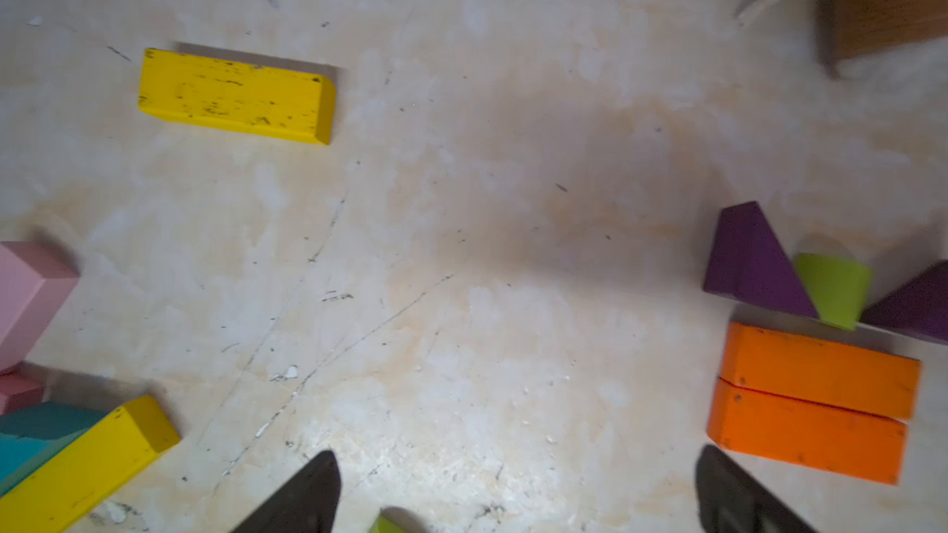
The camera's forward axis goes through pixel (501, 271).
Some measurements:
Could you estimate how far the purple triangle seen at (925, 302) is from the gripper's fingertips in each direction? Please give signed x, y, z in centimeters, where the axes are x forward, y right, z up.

(8.7, 20.6, 3.5)

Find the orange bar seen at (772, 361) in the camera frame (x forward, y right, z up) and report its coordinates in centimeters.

(18.8, 13.5, -4.5)

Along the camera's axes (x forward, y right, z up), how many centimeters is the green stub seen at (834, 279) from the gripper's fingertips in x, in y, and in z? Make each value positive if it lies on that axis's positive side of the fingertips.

(9.2, 16.5, 4.5)

